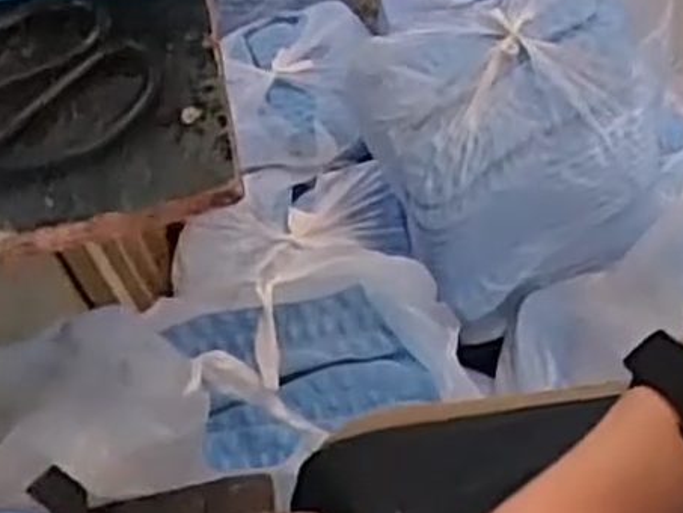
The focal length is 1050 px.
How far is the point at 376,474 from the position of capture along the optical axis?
0.61 metres

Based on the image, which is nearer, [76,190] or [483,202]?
[76,190]

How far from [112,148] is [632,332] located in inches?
27.69

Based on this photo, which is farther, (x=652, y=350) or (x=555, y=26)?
(x=555, y=26)

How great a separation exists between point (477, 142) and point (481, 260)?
11.9cm

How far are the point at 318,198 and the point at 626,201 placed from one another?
0.38 meters

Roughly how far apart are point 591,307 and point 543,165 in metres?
0.16

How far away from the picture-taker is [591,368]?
105.2cm

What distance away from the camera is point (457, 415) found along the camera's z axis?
622mm

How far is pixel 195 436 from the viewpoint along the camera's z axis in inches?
22.57

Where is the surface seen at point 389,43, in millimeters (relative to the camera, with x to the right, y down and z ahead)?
(51, -223, 1097)

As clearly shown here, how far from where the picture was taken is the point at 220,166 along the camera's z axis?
0.46 m

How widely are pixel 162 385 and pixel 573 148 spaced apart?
0.49 meters

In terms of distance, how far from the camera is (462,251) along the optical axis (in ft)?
3.41

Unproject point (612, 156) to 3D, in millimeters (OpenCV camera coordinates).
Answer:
(265, -98, 1001)

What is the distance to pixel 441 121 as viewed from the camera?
103.8cm

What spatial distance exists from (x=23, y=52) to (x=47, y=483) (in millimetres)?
225

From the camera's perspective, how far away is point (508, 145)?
101.5 cm

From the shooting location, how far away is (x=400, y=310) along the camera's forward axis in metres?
0.86

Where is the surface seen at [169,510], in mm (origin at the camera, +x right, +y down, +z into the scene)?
(-91, 137, 587)

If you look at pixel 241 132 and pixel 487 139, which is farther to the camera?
pixel 241 132

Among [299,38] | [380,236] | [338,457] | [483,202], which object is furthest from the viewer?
[299,38]

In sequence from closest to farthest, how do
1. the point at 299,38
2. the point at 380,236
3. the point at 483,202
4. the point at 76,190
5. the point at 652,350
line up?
the point at 652,350 < the point at 76,190 < the point at 483,202 < the point at 380,236 < the point at 299,38
